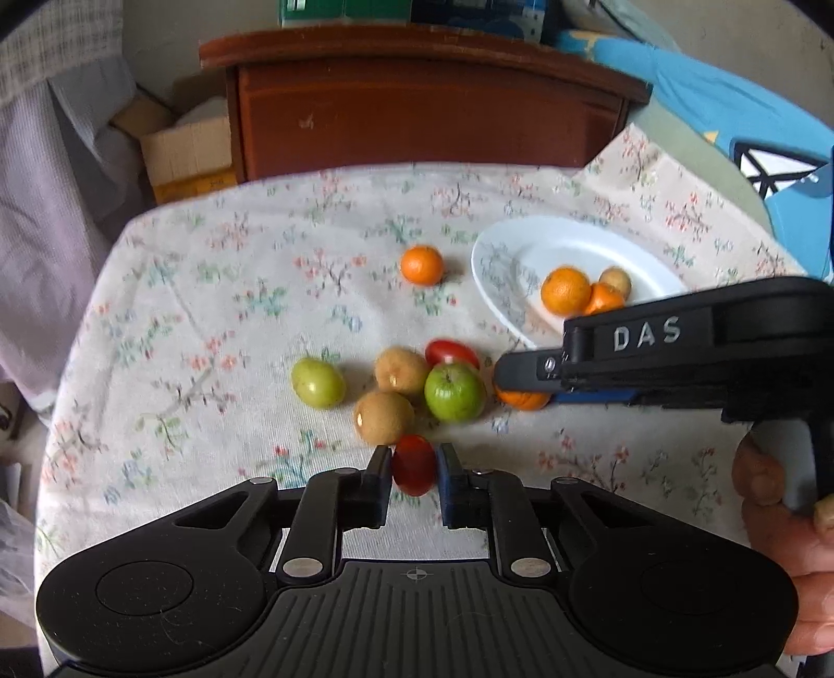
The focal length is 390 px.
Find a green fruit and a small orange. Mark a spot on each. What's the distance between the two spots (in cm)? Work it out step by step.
Green fruit: at (318, 382), depth ≈ 18.4 cm
Small orange: at (422, 264), depth ≈ 25.3 cm
Offset across the image ≈ 9.0 cm
Depth offset = 25.3 - 18.4 = 6.9 cm
Distance = √(offset across the image² + depth offset²) = √(9.0² + 6.9²) = 11.3 cm
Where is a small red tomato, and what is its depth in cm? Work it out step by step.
Pixel: (414, 465)
Edges: (414, 434), (414, 496)
Span in the image = 496 - 434 = 62 px
Actual span ≈ 2.4 cm
Distance = focal length × actual span / span in the image = 390 × 2.4 / 62 = 15.1 cm
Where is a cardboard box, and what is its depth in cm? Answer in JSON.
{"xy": [182, 152], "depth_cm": 37.1}
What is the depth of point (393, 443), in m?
0.175
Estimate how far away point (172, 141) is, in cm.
35.6
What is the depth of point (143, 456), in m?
0.160
